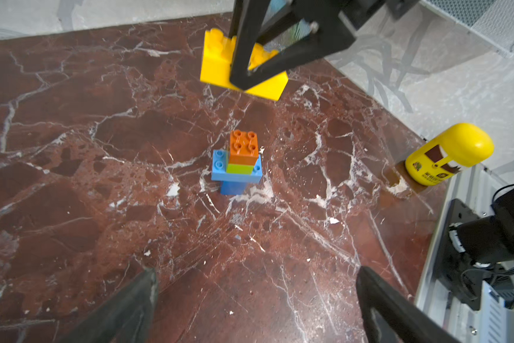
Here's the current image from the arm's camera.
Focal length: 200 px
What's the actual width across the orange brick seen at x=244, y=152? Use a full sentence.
A gripper closing on the orange brick seen at x=244, y=152 needs an opening of about 1.2 in.

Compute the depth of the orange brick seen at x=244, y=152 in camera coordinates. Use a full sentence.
The orange brick seen at x=244, y=152 lies at roughly 8.7 in from the camera.

